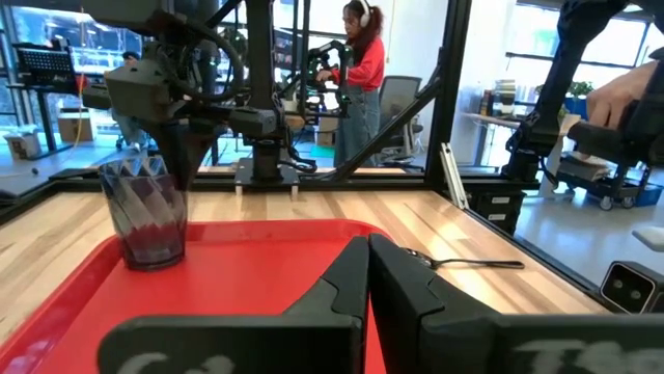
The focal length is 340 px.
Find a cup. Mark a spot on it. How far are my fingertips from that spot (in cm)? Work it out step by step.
Where the fingertips would meet: pixel (366, 249), depth ≈ 11.0 cm
Cup: pixel (146, 201), depth ≈ 34.4 cm
Ahead = object depth - fingertip depth = 34.4 - 11.0 = 23.4 cm
Right of the fingertips ≈ -20.4 cm
Down from the fingertips ≈ -0.8 cm
Distance = sqrt(ahead^2 + right^2 + down^2) = sqrt(23.4^2 + (-20.4)^2 + (-0.8)^2) = 31.1 cm
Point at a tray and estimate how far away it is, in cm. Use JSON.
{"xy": [254, 263], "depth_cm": 41.7}
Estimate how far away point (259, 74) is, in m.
0.553
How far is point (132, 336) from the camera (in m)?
0.036
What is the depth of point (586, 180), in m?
3.554
